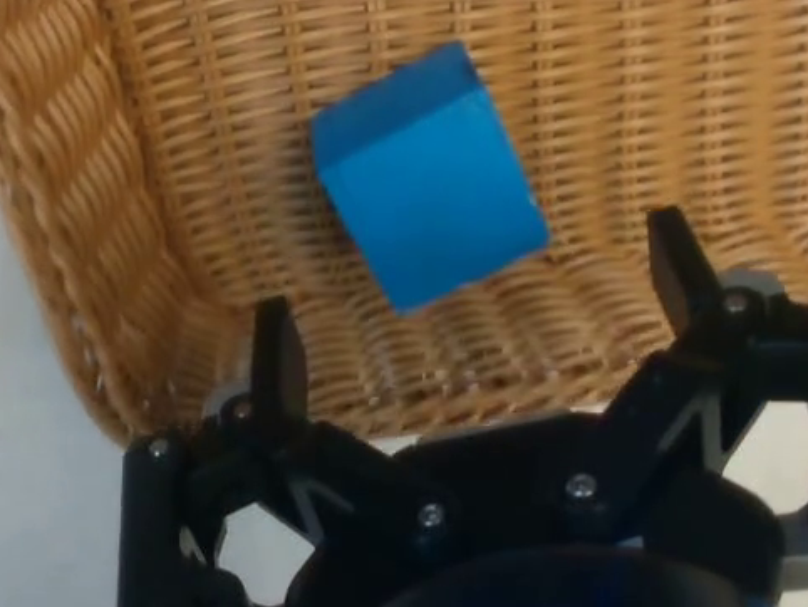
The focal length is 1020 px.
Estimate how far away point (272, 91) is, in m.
0.31
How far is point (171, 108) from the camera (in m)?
0.31
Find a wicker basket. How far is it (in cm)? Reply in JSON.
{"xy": [39, 200], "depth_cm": 27.2}
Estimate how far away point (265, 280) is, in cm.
34.3
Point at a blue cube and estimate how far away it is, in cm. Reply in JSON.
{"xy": [428, 171], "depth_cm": 26.9}
